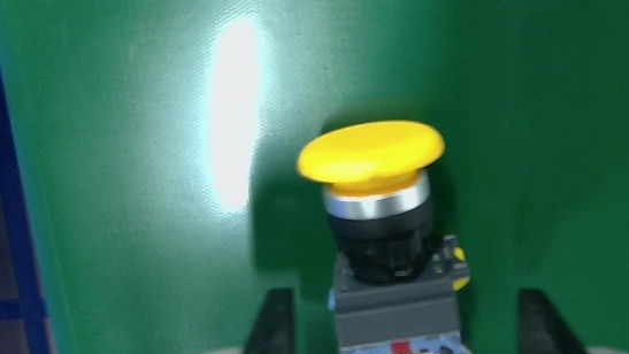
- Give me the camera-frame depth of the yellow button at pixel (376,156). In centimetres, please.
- It's about 14.5 cm away.
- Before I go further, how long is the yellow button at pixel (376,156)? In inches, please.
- That's around 1.7 in.
